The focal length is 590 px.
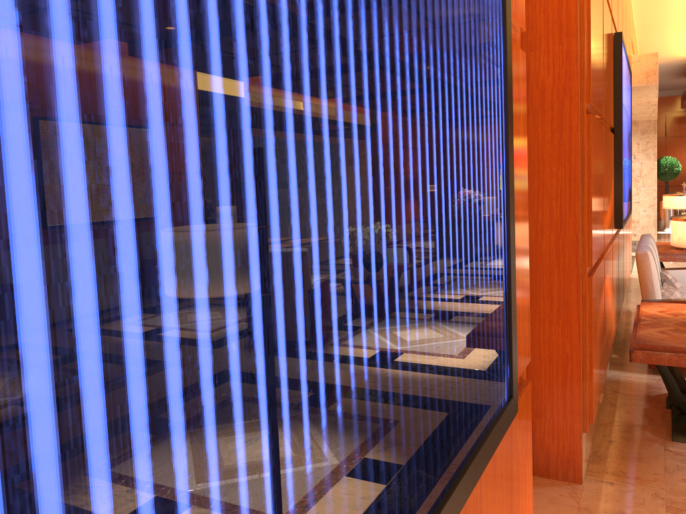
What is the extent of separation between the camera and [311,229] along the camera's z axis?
0.43 m

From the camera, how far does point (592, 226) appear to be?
293 cm

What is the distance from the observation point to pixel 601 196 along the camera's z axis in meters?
3.44

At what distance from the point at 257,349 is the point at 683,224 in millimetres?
3694

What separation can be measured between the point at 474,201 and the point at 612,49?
13.4 ft

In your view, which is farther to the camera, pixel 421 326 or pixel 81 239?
pixel 421 326

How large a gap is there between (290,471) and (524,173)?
3.72 ft

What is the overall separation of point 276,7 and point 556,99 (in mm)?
2741

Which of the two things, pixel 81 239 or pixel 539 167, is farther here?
pixel 539 167

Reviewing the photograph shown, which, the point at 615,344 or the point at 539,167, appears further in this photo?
the point at 615,344

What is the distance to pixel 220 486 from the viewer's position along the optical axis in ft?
1.12

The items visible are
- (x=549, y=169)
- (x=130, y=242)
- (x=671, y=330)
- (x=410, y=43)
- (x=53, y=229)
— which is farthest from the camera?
(x=671, y=330)

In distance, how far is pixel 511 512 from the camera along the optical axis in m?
1.28

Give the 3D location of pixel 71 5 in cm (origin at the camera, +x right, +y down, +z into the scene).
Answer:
(-12, -10, 25)

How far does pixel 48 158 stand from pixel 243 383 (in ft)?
0.59

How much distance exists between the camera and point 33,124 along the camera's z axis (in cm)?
24

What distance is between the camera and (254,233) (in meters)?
0.37

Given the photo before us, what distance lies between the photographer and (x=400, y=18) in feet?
1.91

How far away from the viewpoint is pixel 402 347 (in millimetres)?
588

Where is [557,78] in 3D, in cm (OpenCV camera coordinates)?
(103, -74, 285)

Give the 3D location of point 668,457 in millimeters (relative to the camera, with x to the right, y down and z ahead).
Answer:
(1767, 1216, 3218)

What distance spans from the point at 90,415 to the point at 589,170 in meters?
2.97

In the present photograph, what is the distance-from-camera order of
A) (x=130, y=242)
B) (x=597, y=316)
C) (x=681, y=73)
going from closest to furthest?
(x=130, y=242) → (x=597, y=316) → (x=681, y=73)
